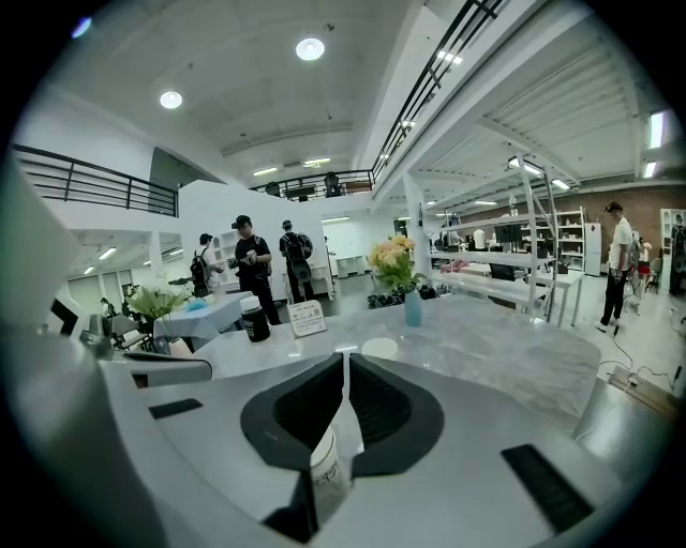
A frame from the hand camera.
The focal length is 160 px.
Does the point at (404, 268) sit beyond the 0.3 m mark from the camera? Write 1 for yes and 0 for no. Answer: 1
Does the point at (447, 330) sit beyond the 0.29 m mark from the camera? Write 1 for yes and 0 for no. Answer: 1
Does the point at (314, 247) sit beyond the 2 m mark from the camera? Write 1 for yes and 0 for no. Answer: 1
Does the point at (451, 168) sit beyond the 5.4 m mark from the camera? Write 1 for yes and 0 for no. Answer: 0
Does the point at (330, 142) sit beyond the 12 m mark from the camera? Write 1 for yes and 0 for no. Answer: 0
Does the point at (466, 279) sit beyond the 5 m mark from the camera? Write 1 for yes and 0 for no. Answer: 0
